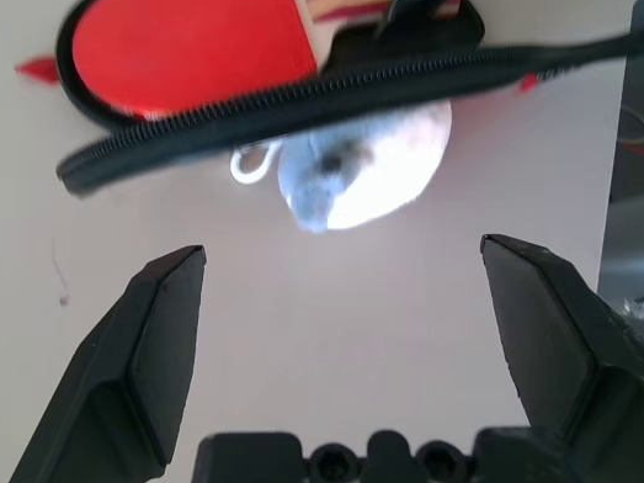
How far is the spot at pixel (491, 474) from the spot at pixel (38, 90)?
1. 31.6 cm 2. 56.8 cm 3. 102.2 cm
1. 31.6 cm
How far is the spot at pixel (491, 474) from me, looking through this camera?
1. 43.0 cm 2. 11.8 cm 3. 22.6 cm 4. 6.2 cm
4. 6.2 cm
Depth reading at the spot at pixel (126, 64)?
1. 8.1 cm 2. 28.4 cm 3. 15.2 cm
2. 28.4 cm
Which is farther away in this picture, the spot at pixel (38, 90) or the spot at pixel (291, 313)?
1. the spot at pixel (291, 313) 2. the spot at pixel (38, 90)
2. the spot at pixel (38, 90)
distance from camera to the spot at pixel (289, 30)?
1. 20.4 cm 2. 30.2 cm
2. 30.2 cm
